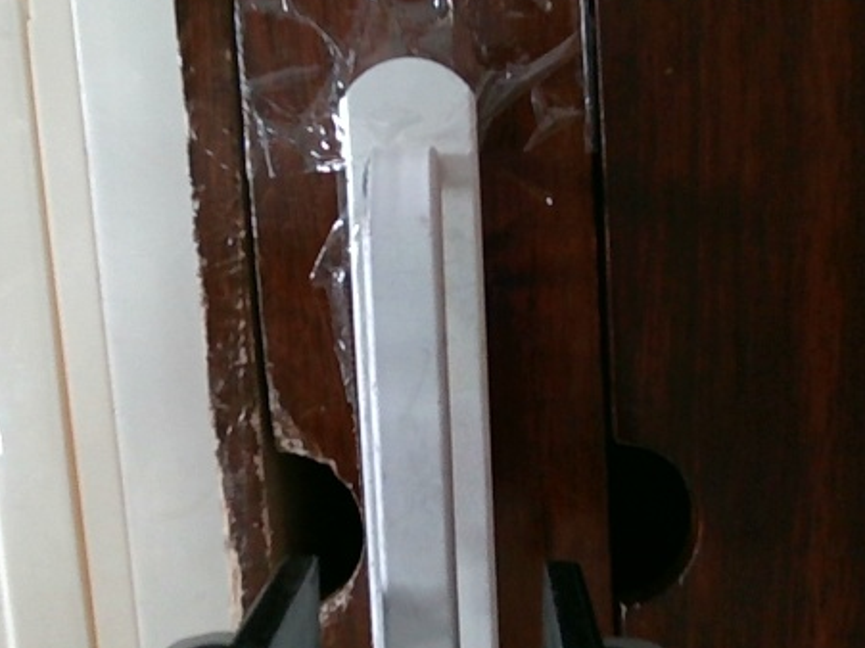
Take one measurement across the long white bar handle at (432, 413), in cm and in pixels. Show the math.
Real size ≈ 2.7 cm
Edge pixels: (358, 418), (487, 411)
Size in pixels = sqrt((487 - 358)^2 + (418 - 411)^2) = 129 px
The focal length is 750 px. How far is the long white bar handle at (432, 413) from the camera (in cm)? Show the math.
Depth = focal length * real size / size in pixels = 750 * 2.7 / 129 = 15.7 cm
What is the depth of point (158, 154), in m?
0.181
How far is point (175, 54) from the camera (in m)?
0.178
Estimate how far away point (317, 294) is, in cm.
17.6
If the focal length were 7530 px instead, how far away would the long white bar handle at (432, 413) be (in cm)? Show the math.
Depth = focal length * real size / size in pixels = 7530 * 2.7 / 129 = 157.6 cm
